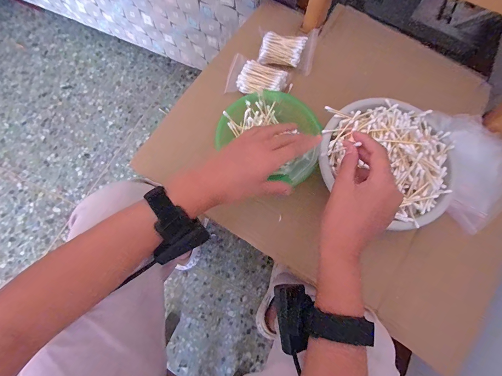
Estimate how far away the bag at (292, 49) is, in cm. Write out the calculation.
Edge pixels: (258, 52), (314, 52)
True size: about 10.0 cm
Size in pixels = 314 - 258 = 56 px
Focal length: about 270 px
Depth = focal length * true size / size in pixels = 270 * 10.0 / 56 = 48.2 cm
